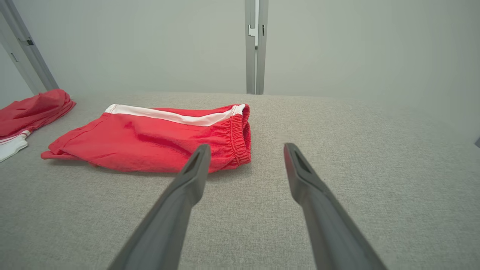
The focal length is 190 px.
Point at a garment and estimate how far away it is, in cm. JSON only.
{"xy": [150, 139], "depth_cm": 27.8}
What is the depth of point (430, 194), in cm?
22.6
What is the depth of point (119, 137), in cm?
28.8
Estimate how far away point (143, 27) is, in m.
0.713
